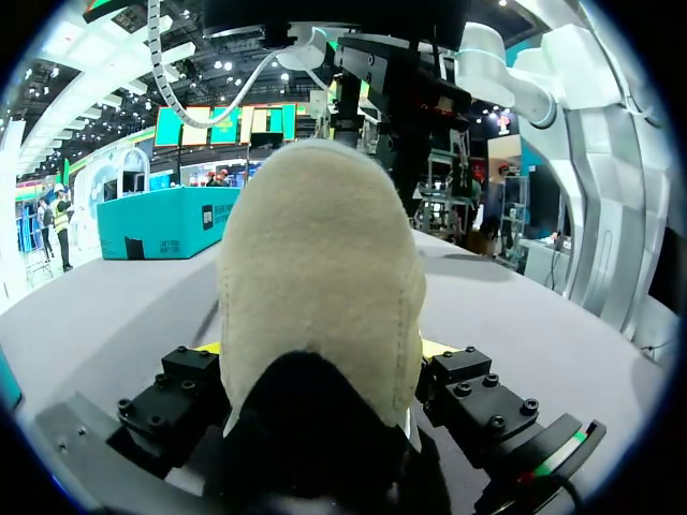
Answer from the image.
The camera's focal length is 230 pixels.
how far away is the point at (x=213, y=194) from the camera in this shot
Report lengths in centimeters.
47.8
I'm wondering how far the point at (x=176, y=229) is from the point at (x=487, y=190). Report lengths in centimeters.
341.0
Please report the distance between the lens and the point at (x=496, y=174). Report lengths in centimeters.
237.1
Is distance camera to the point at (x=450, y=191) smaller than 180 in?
Yes.
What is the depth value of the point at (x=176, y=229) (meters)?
0.357
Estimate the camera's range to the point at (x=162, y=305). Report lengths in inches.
8.0
